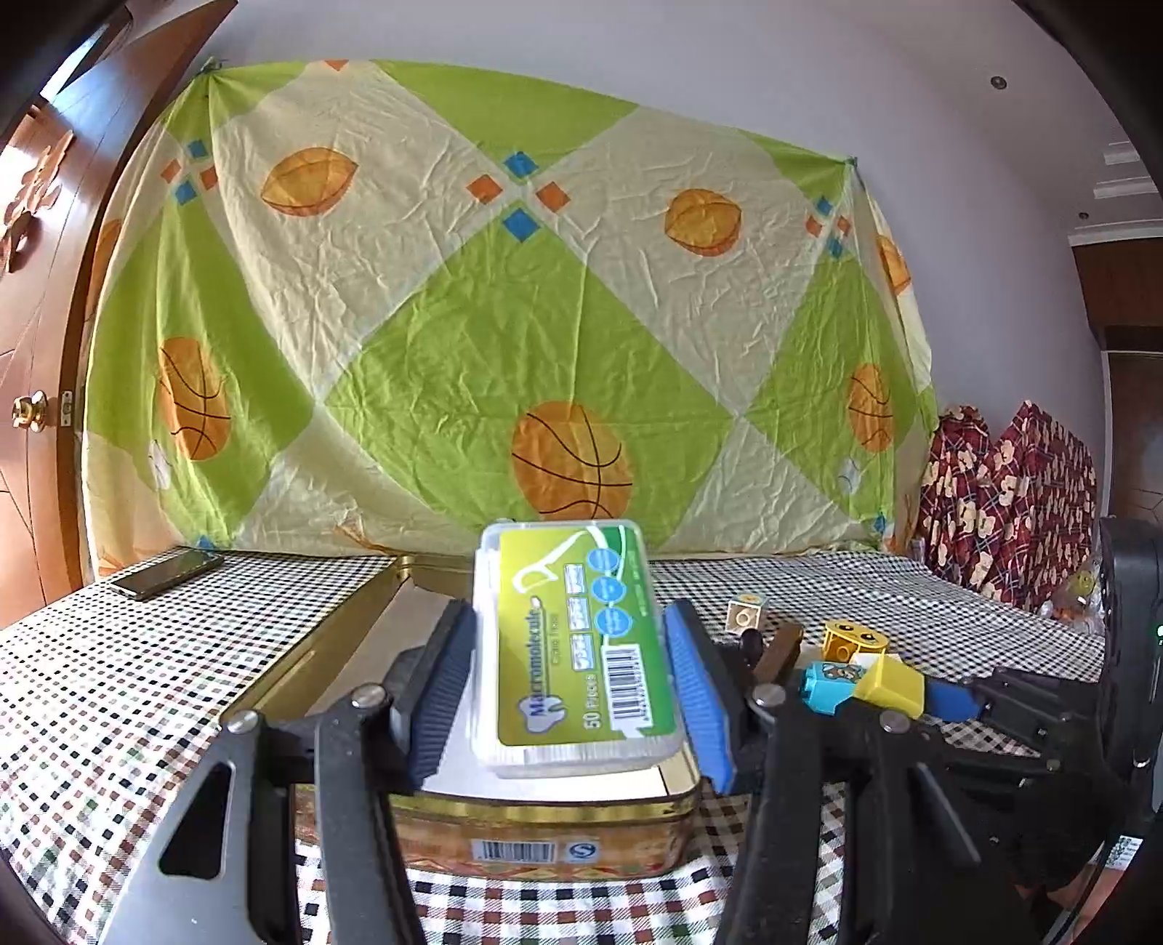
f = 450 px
Operator: When the yellow block at pixel (x=890, y=684) is pulled away from the green label at pixel (x=583, y=661), which side of the yellow block at pixel (x=890, y=684) goes last, left or right?
Robot: left
Operator: Should the operator aim the camera further left or right to push the yellow block at pixel (x=890, y=684) out of the frame sooner?
Robot: left
